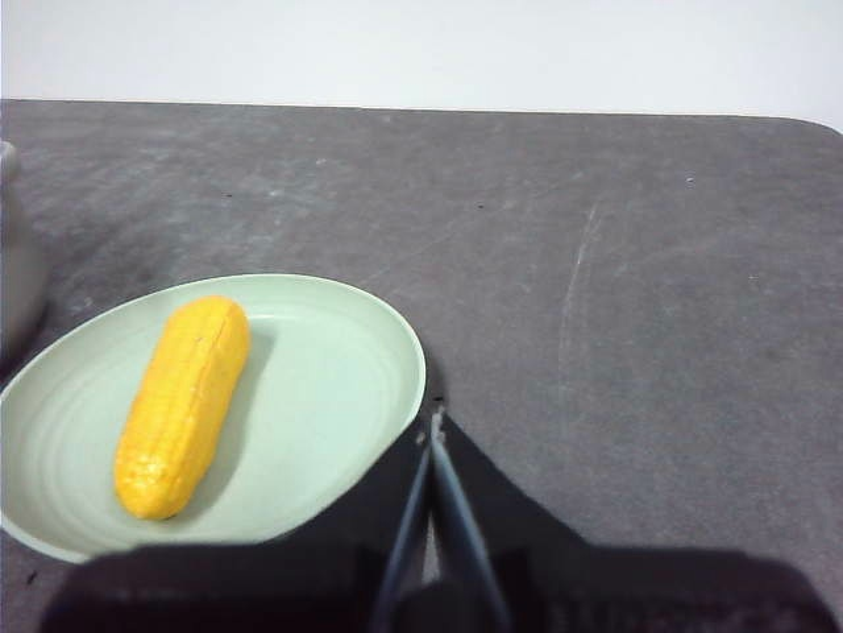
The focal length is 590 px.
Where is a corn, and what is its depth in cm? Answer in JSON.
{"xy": [179, 408], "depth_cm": 25.3}
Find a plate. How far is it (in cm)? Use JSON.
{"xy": [332, 381], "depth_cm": 31.7}
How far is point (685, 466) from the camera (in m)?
0.27
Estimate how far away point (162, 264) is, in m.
0.43
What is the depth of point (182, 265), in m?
0.43
